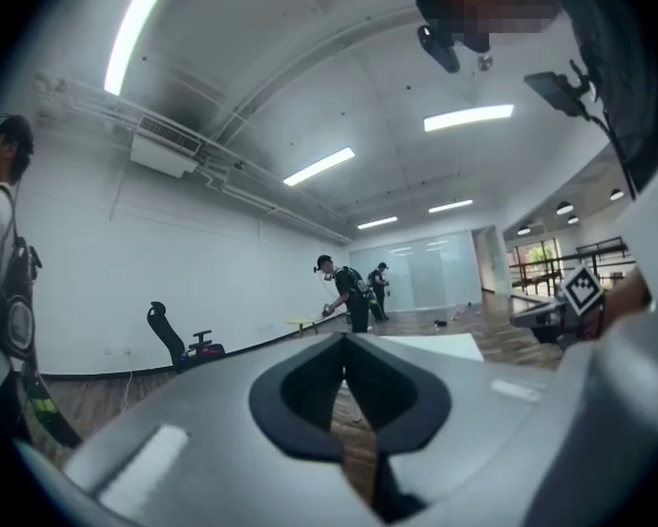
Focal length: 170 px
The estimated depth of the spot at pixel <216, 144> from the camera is 1.53 meters.
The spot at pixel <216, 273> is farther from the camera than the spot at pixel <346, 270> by 0.35 meters.
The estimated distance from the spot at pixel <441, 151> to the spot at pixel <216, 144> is 3.89 meters.
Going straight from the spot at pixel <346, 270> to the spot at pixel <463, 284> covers 4.15 meters.
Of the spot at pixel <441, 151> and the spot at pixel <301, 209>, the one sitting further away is the spot at pixel <301, 209>.
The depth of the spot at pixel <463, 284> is 4.01 meters.
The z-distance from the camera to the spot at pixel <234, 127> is 1.78 meters.
